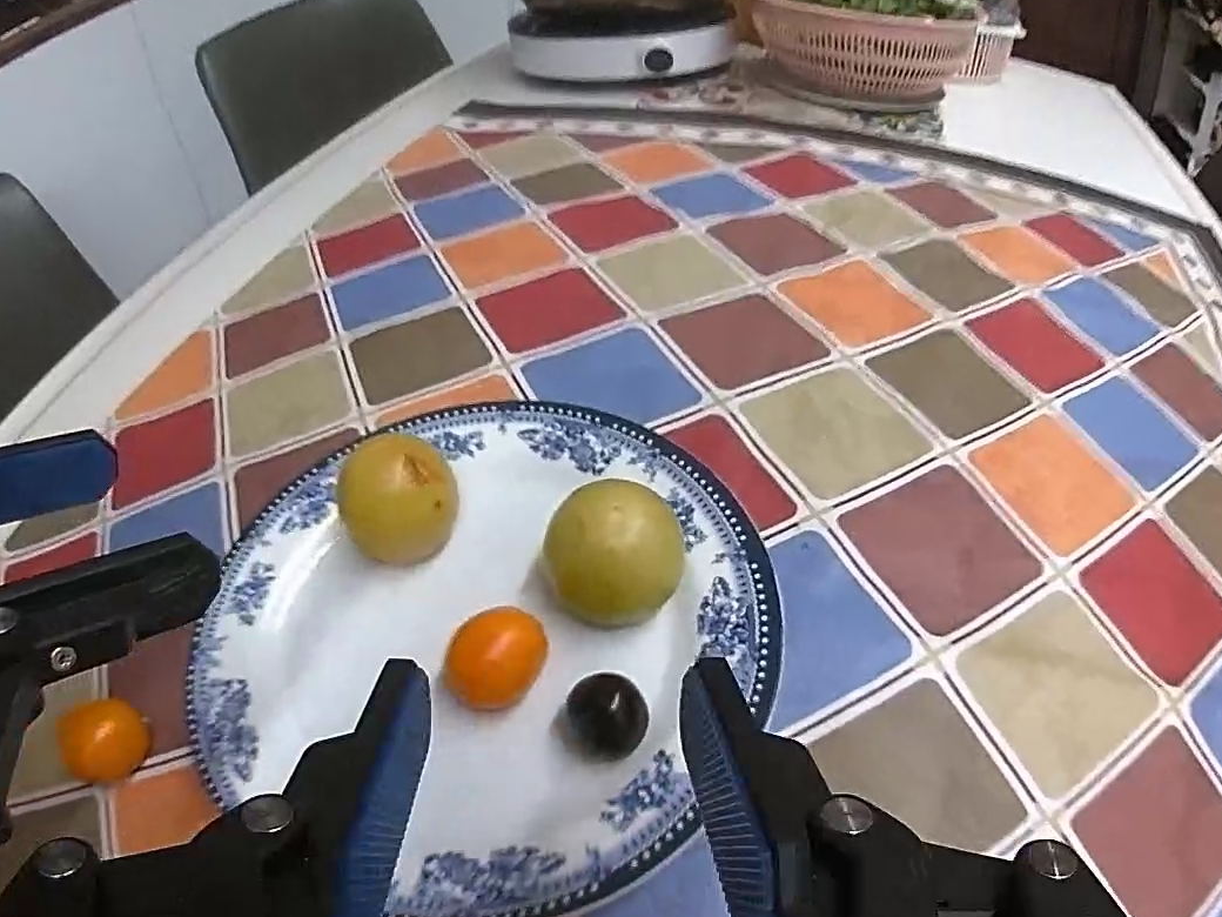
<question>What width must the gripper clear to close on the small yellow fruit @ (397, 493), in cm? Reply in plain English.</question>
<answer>4.6 centimetres wide.</answer>
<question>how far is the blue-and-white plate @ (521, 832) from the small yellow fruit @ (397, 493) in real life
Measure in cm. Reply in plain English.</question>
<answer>approx 12.5 centimetres</answer>
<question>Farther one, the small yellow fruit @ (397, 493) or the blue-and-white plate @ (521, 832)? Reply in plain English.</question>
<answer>The small yellow fruit lies farther out.</answer>
